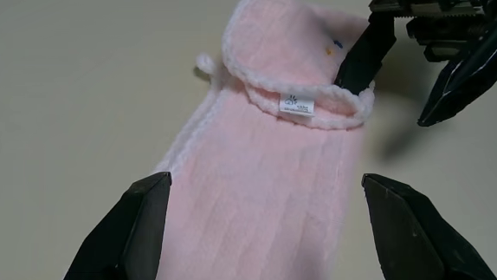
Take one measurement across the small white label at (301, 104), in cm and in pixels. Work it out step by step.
Physical size ≈ 2.5 cm
Edge pixels: (280, 101), (313, 107)
Size in the image = √((313 - 280)² + (107 - 101)²) = 34 px
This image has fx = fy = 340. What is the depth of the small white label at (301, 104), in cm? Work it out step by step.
Distance from the camera = focal length × physical size / size in the image = 340 × 2.5 / 34 = 25.0 cm
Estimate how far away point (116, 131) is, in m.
0.272
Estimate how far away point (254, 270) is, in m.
0.187
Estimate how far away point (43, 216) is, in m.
0.218
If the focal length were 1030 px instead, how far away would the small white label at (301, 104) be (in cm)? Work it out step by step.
Distance from the camera = focal length × physical size / size in the image = 1030 × 2.5 / 34 = 75.7 cm
